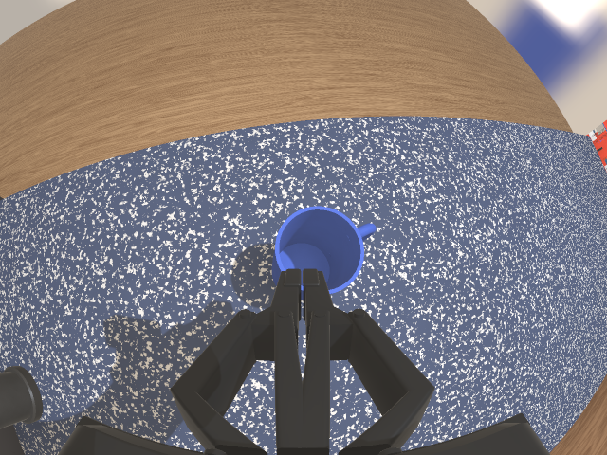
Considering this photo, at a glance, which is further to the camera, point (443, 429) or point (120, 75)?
point (120, 75)

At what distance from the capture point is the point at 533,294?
349 millimetres

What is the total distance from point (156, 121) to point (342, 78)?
1.268 m

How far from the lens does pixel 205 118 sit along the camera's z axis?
1401 mm

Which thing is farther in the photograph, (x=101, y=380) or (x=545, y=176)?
(x=545, y=176)

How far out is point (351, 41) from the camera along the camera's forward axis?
1846 mm

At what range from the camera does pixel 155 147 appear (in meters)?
0.332

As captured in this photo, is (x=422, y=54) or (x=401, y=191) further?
(x=422, y=54)

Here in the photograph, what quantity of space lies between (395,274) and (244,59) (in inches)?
73.52

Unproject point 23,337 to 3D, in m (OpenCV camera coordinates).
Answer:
(-0.414, 0.163, 0.213)

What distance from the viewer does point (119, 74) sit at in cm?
145.0

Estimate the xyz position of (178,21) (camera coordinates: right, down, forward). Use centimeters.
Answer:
(-111.8, -184.9, 171.4)

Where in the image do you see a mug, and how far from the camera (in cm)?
(321, 245), 30.3 cm

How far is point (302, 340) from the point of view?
0.285 metres

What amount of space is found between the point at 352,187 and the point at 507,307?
1.067 ft

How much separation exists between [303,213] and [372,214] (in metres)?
0.159

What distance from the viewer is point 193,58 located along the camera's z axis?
5.120 feet

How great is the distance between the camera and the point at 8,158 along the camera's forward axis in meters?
1.113
